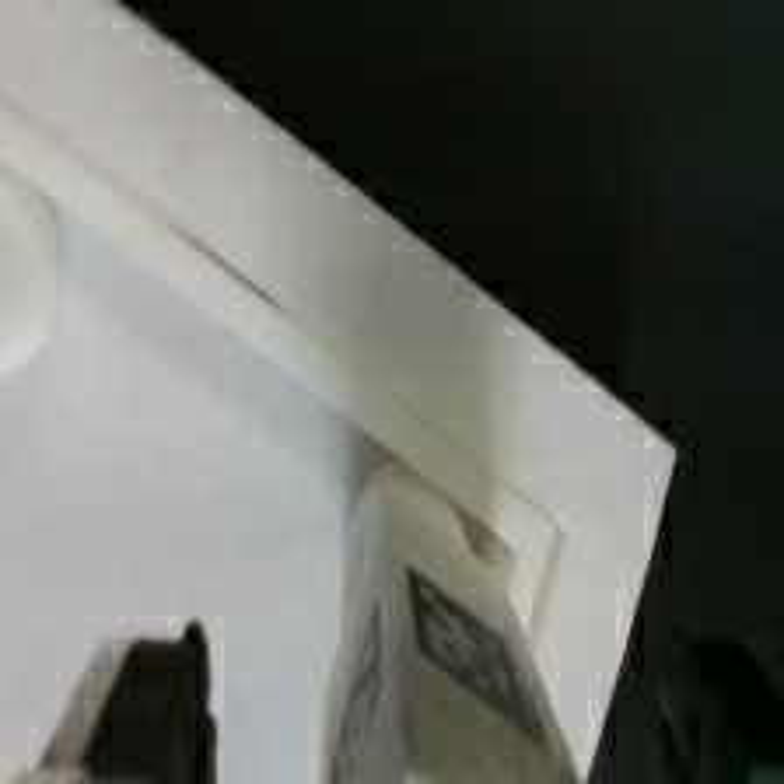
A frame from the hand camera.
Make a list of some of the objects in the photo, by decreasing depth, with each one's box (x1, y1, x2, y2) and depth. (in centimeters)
white round object: [0, 168, 60, 374]; 12.8 cm
white tray: [0, 0, 676, 780]; 12.1 cm

